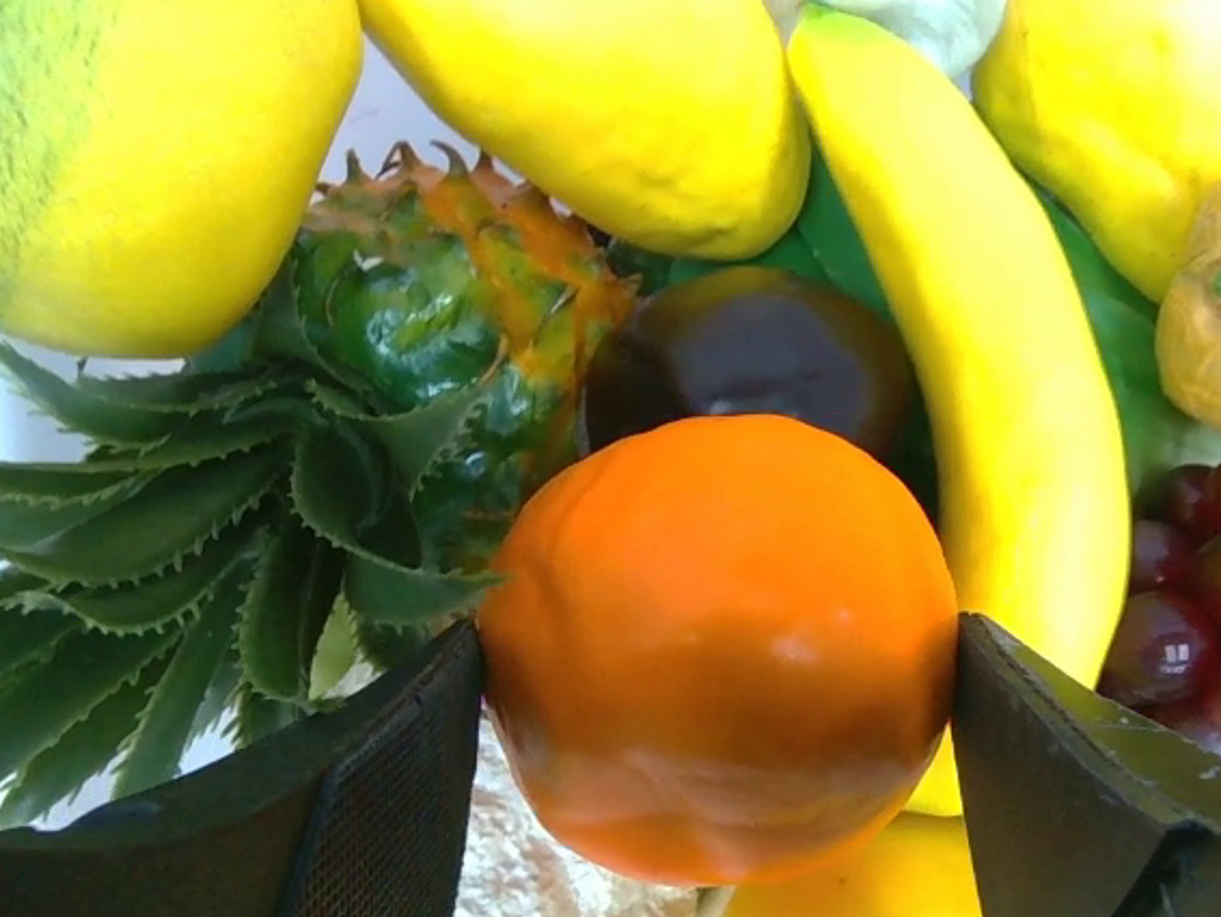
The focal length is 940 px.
Looking at the orange, how wide is it?
About 6.5cm
I'm trying to figure out if the banana or the orange is closer to the camera. Which?
The orange
